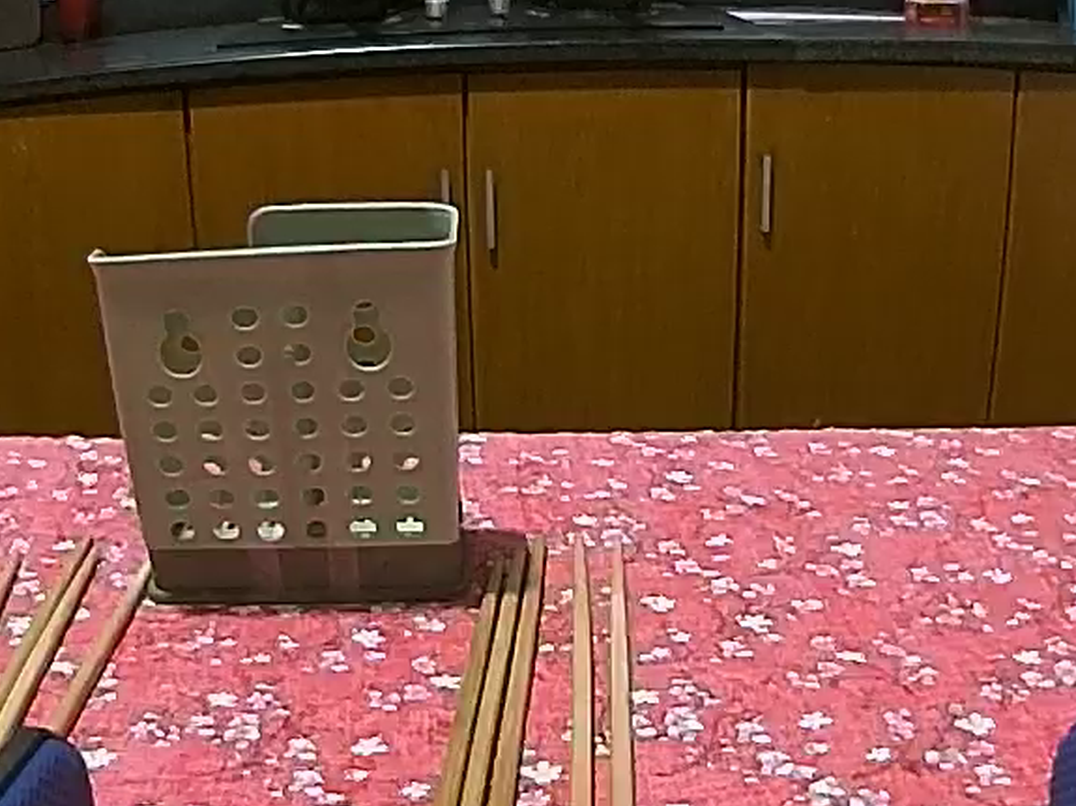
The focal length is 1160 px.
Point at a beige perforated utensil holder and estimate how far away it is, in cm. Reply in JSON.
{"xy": [290, 371], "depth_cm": 41.2}
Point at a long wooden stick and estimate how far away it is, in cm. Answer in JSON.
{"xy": [466, 707], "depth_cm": 37.5}
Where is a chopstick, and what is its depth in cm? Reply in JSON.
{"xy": [581, 640], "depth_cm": 41.4}
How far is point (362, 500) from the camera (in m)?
0.437
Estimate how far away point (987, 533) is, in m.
0.501
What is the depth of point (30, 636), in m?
0.407
